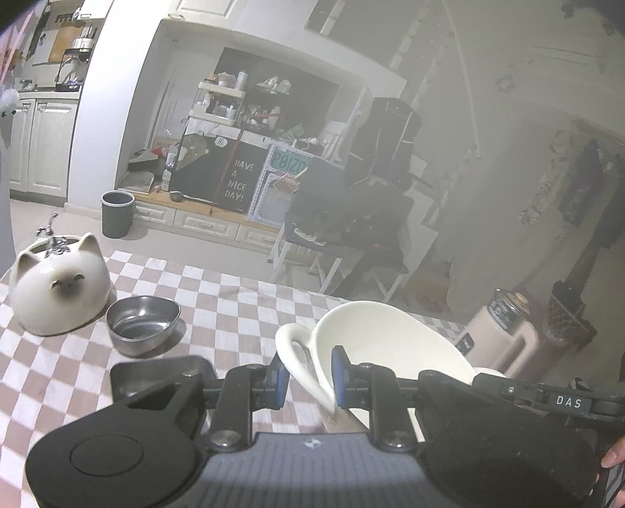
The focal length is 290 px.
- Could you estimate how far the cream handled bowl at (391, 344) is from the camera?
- 0.22m
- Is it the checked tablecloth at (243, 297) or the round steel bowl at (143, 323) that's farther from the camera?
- The checked tablecloth
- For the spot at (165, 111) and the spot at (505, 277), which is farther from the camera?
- The spot at (505, 277)
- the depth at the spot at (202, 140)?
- 1.65m
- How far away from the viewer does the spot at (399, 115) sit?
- 1.63m
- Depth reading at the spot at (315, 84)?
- 1.78m
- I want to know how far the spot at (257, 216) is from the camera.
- 1.98m
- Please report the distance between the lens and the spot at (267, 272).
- 1.99m
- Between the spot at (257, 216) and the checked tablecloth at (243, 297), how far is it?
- 1.56m
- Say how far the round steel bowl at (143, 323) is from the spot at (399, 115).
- 1.90m
